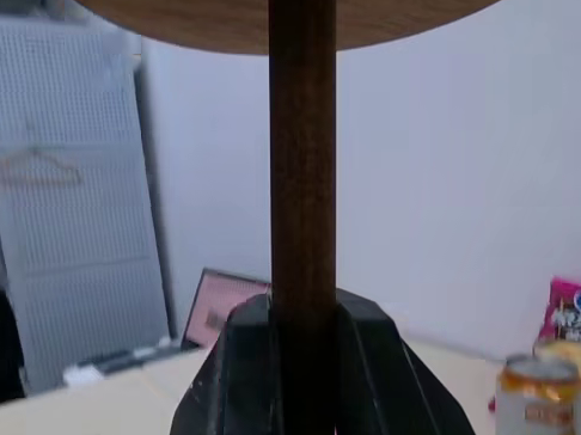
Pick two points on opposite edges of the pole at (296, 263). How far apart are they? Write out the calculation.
Real size ≈ 1.1 cm
Endpoints: (272, 264), (333, 263)
Size in pixels = sqrt((333 - 272)^2 + (264 - 263)^2) = 61 px
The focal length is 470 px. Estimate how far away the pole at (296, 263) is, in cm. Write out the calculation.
Depth = focal length * real size / size in pixels = 470 * 1.1 / 61 = 8.5 cm
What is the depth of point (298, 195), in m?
0.08
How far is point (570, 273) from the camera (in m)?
0.56
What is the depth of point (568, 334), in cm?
49.1
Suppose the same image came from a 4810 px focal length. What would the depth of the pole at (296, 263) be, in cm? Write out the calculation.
Depth = focal length * real size / size in pixels = 4810 * 1.1 / 61 = 86.7 cm
